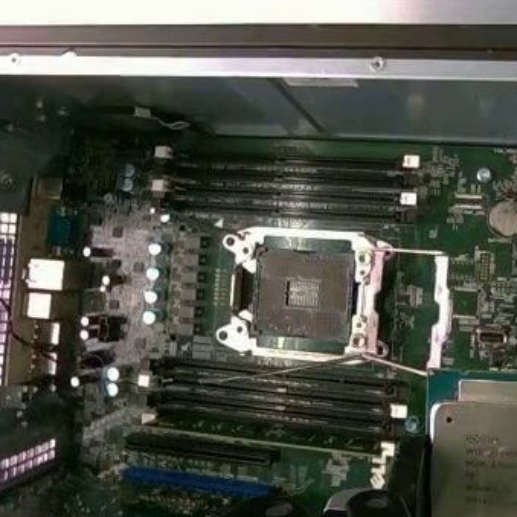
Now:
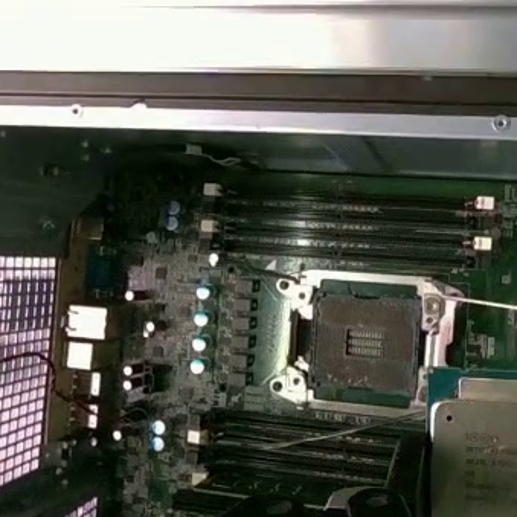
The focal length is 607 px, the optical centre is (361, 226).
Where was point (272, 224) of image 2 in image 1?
[219, 185]
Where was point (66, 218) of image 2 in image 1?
[24, 175]
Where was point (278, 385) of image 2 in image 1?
[223, 334]
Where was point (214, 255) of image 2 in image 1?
[166, 214]
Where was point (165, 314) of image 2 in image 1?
[121, 270]
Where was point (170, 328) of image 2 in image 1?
[125, 283]
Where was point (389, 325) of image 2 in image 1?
[326, 277]
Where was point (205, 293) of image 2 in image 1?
[157, 249]
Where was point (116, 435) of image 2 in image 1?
[74, 381]
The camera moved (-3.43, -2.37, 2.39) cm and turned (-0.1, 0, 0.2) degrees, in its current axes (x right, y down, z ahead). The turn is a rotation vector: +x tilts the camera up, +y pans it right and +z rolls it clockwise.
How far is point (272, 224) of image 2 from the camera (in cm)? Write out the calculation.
Match in image 1: (219, 185)
Lens distortion: small
Without the rotation = (219, 185) rotated by (0.1, 0, -0.2) degrees = (219, 184)
Parallax in x = 219 - 272 = -53 px
Pixels from centre = 219 - 361 = -142 px
Depth = (focal length * move right - pixels from centre * move ahead) / parallax = (607 * (-3.43) - (-142) * 2.39) / (-53) = (-2082.01 - (-339.38)) / (-53) = -1742.63 / (-53) = 32.9 cm
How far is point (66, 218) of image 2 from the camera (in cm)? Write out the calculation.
Match in image 1: (24, 175)
Lens distortion: small
Without the rotation = (24, 175) rotated by (0.1, 0, -0.2) degrees = (24, 175)
Parallax in y = 175 - 218 = -43 px
Pixels from centre = 175 - 226 = -51 px
Depth = (focal length * move down - pixels from centre * move ahead) / parallax = (607 * (-2.37) - (-51) * 2.39) / (-43) = (-1438.59 - (-121.89)) / (-43) = -1316.7 / (-43) = 30.6 cm
